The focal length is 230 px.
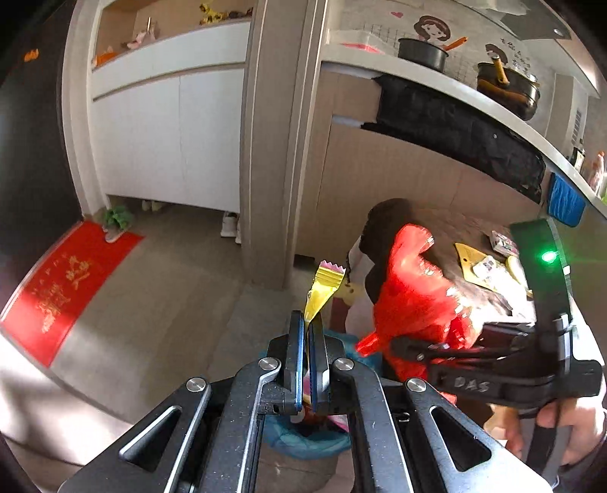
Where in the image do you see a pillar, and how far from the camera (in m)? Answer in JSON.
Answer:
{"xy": [277, 152], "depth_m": 0.545}

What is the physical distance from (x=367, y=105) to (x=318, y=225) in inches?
17.37

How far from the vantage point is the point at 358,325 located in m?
0.547

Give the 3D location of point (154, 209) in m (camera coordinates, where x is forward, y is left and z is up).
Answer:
(1.125, 0.861, 0.266)

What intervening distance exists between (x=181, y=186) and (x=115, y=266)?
499 mm

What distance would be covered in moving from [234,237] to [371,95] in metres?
0.840

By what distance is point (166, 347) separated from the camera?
0.621 m

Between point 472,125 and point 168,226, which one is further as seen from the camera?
point 168,226

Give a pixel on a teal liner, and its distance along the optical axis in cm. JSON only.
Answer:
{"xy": [304, 444], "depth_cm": 27.4}

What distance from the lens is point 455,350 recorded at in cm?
11.8

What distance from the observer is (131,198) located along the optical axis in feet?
3.710

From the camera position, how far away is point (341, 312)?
83.7 centimetres

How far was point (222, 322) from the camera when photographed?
0.733 meters

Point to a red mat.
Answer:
(65, 281)

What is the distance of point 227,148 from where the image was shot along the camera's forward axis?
0.805 meters

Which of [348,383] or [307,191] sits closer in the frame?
[348,383]

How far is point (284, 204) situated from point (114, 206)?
1.253 m

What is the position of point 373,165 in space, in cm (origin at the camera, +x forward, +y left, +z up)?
(64.1, -20.9, 27.2)

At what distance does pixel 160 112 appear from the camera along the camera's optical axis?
2.357ft

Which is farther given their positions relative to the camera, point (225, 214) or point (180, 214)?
point (180, 214)
